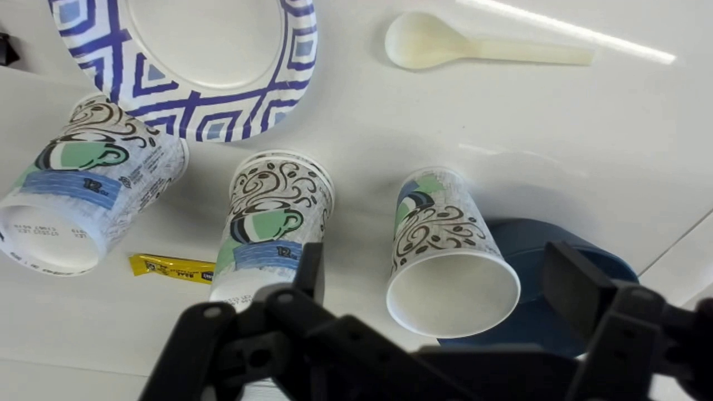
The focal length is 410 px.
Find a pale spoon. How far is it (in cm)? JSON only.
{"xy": [424, 43], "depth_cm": 28.1}
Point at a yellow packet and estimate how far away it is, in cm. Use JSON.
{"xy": [184, 269], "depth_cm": 42.4}
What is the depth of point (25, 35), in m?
0.282
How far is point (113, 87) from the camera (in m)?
0.266
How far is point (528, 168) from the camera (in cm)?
34.9
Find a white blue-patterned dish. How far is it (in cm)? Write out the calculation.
Location: (176, 56)
Opposite edges: (84, 71), (312, 71)
Size in pixels = 312 - 84 = 228 px
Physical size: about 14.4 cm
Distance = focal length * physical size / size in pixels = 410 * 14.4 / 228 = 25.9 cm
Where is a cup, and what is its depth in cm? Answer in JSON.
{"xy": [105, 169], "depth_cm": 26.1}
